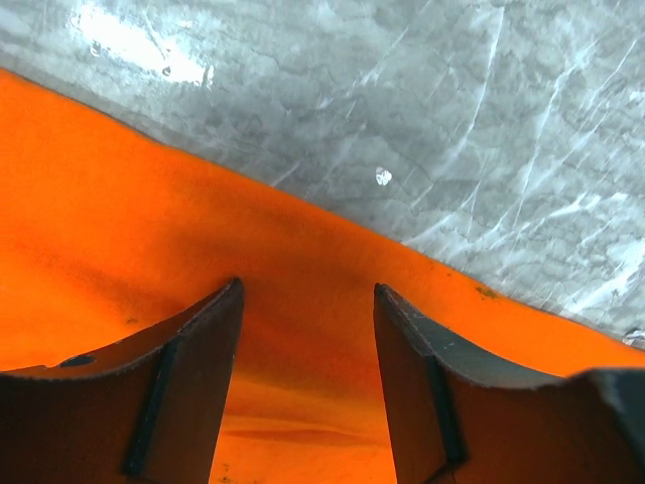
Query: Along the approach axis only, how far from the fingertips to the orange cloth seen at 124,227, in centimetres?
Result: 0.8
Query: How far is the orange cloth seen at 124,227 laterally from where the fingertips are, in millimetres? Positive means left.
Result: +62
